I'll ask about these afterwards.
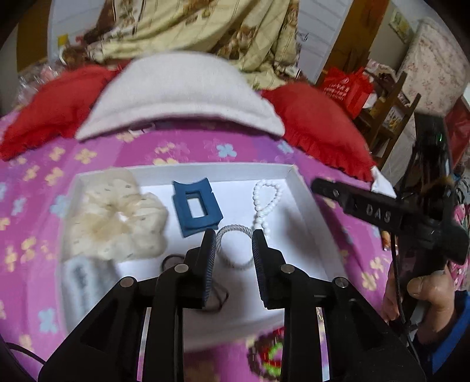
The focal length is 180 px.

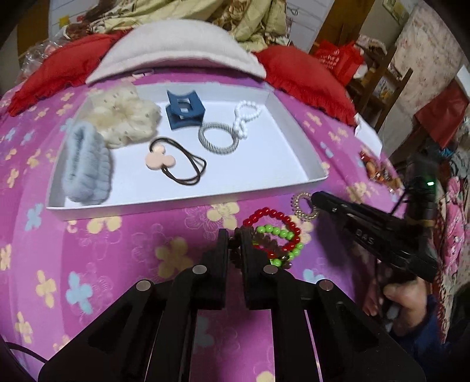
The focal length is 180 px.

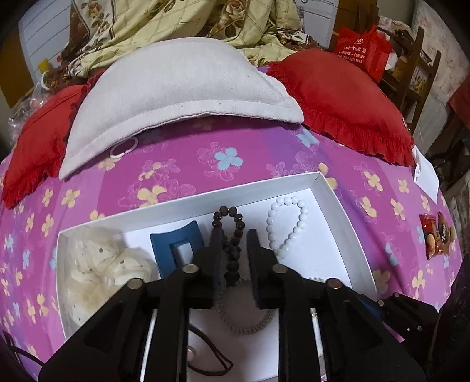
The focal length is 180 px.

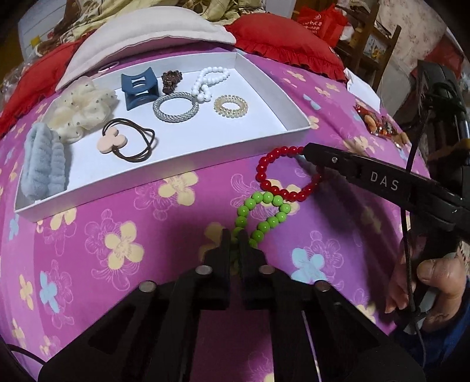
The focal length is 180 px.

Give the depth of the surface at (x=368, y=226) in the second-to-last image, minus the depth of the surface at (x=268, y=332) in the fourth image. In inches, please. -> 3.1 in
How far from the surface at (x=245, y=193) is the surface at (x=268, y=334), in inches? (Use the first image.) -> 7.7 in
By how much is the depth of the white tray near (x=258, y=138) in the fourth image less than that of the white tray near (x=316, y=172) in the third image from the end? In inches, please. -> 3.3 in
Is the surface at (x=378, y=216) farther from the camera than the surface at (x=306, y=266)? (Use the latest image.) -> yep
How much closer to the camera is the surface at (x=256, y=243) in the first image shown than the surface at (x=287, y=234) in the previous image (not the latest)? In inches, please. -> 3.4 in
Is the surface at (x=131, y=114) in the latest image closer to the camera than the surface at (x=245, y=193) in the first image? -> yep
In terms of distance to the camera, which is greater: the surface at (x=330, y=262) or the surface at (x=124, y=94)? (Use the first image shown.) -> the surface at (x=124, y=94)
